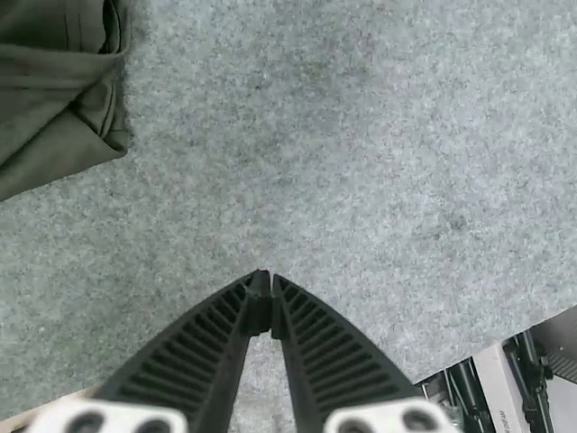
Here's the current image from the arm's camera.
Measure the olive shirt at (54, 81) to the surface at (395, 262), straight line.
The real-world distance between the olive shirt at (54, 81) and the surface at (395, 262) is approximately 0.237 m.

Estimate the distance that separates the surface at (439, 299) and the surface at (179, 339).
The 3D distance between the surface at (439, 299) and the surface at (179, 339) comes to 0.250 m.

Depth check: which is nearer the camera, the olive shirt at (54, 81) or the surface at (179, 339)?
From the camera's viewpoint, the closer of the olive shirt at (54, 81) and the surface at (179, 339) is the surface at (179, 339).

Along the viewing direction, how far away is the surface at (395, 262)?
The distance from the camera to the surface at (395, 262) is 0.295 m.

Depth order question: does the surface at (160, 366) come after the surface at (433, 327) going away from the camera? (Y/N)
N

